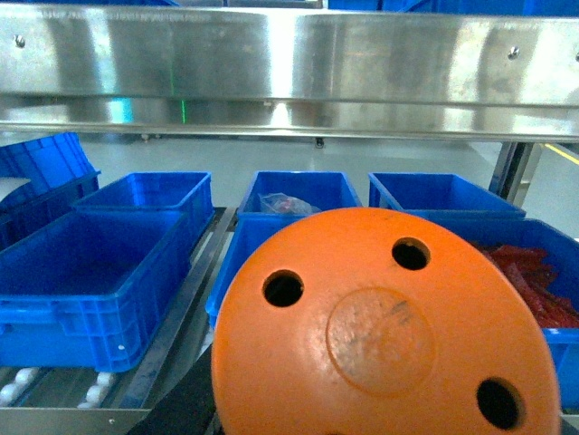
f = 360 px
I need to know which of the surface at x=395, y=408 and the surface at x=173, y=308 is farther from the camera. Reply in plain English. As for the surface at x=395, y=408 and the surface at x=173, y=308, the farther away is the surface at x=173, y=308.
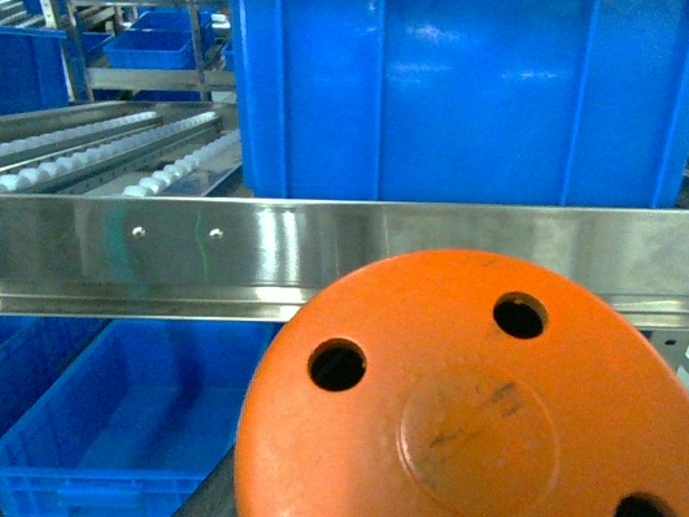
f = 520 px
I need to know which of the surface at x=319, y=163 and the orange cap at x=476, y=431 is farther from the camera. Reply in plain English. As for the surface at x=319, y=163 and the orange cap at x=476, y=431, the farther away is the surface at x=319, y=163.
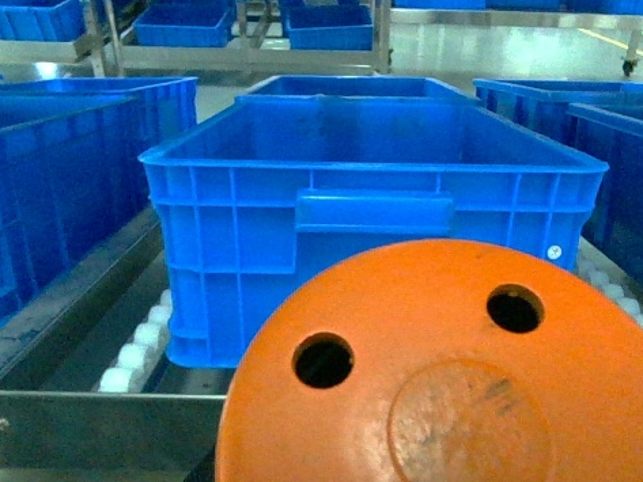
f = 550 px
I need to know which of the round orange plastic cap at x=476, y=422 and the surface at x=196, y=204 is farther from the camera. Reply in plain English. As for the round orange plastic cap at x=476, y=422 and the surface at x=196, y=204, the farther away is the surface at x=196, y=204.
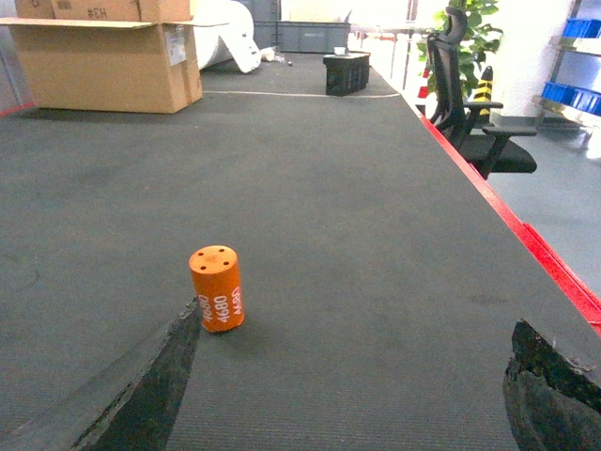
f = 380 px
I need to know which of the surface at x=181, y=107 and the surface at x=330, y=87 is farther from the camera. Reply in plain English. As for the surface at x=181, y=107 and the surface at x=330, y=87, the farther away is the surface at x=330, y=87.
